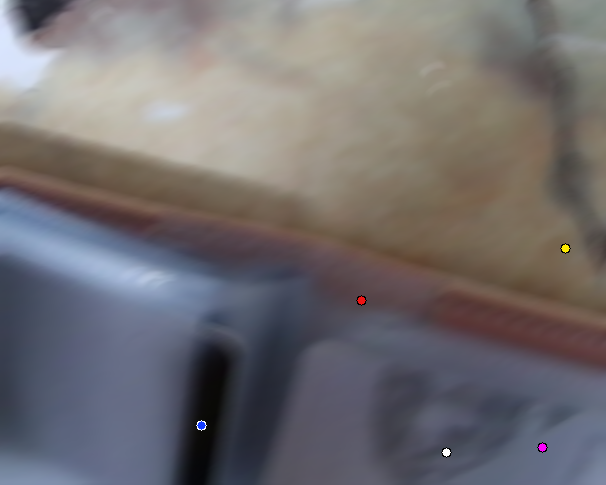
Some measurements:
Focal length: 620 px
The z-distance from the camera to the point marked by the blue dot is 9.0 centimetres.
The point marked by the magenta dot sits 8.2 centimetres from the camera.
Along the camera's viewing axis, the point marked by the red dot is 8.5 centimetres out.
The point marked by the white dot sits 8.5 centimetres from the camera.
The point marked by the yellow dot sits 8.4 centimetres from the camera.
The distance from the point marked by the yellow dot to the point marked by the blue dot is 6.0 centimetres.
